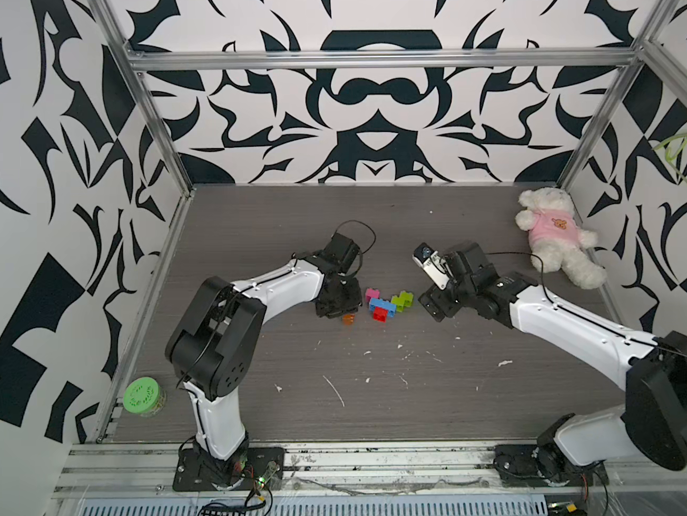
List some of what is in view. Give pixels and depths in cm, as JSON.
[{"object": "blue long lego brick", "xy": [391, 308], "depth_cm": 93.8}, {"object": "white teddy bear pink shirt", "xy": [546, 215], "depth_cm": 104.3}]
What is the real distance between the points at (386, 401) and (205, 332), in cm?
46.9
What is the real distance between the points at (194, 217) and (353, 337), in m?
0.609
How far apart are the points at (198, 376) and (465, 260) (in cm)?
43.6
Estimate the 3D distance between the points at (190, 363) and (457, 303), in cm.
47.1
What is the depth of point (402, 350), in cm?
90.9
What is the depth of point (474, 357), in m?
0.896
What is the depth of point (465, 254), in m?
0.668
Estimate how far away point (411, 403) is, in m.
0.835
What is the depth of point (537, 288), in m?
0.604
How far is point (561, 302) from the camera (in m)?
0.563
